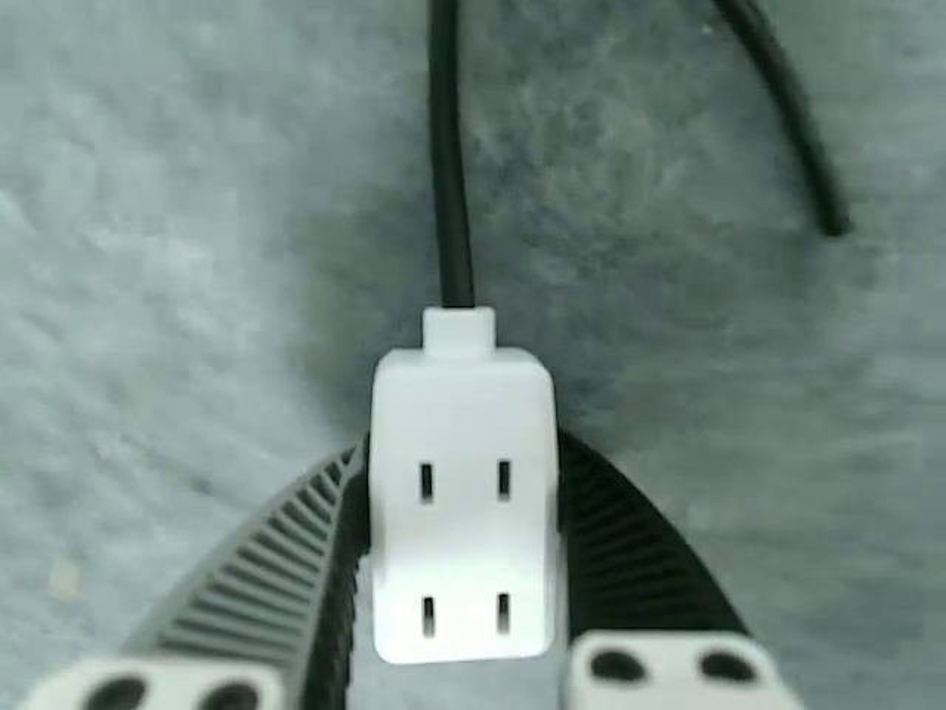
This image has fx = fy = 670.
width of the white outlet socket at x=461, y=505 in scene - 2.7 centimetres
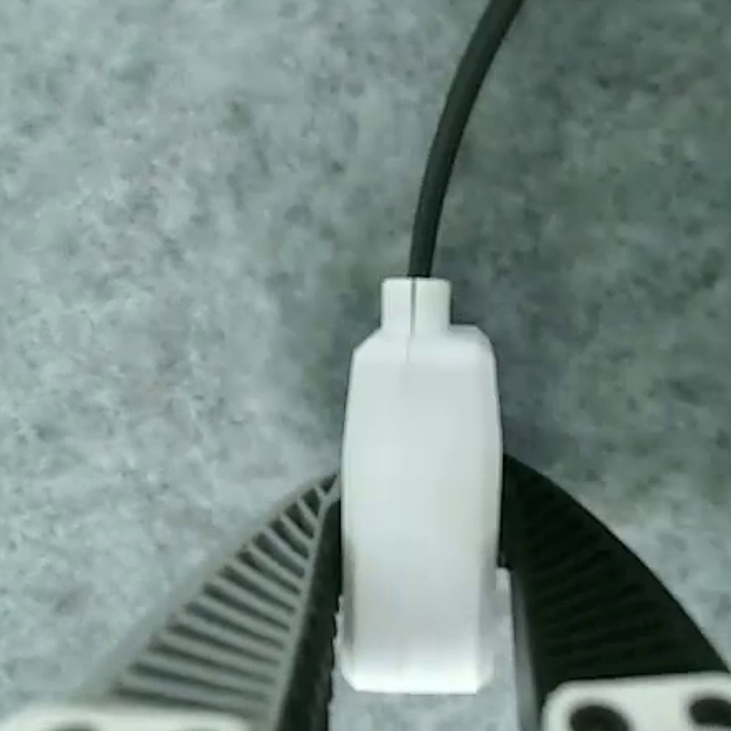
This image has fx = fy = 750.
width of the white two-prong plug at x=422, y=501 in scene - 2.1 centimetres
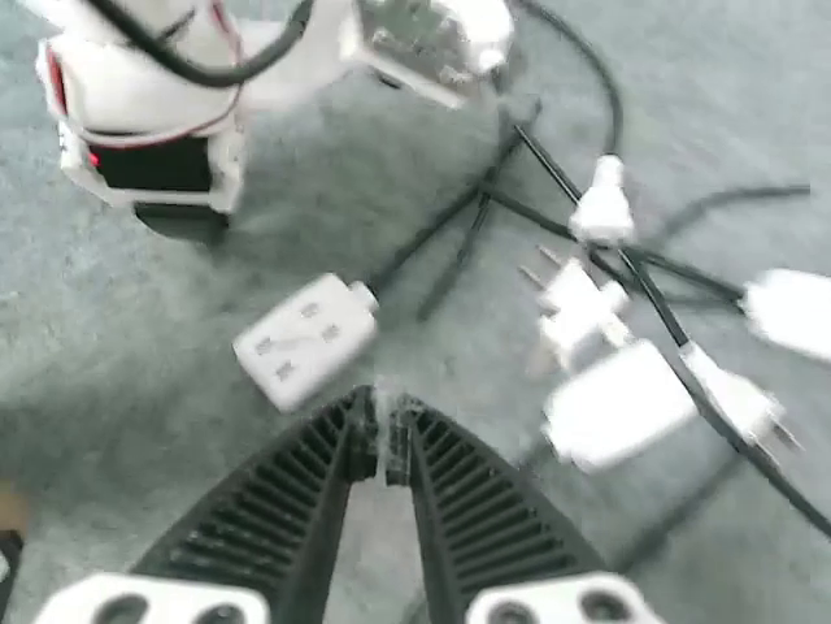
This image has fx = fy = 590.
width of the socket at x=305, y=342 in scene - 3.5 centimetres
